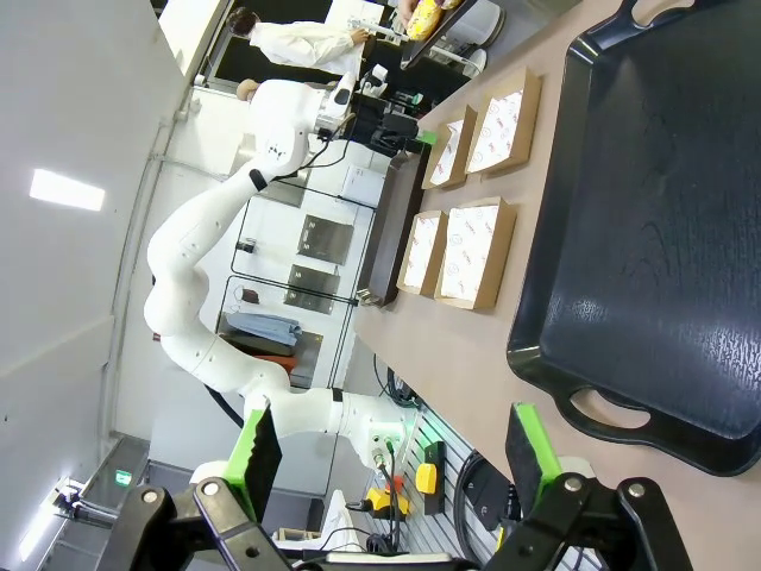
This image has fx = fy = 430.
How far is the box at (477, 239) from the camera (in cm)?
56.9
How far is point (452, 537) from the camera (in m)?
0.692
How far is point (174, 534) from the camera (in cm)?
8.2
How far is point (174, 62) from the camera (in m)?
3.108
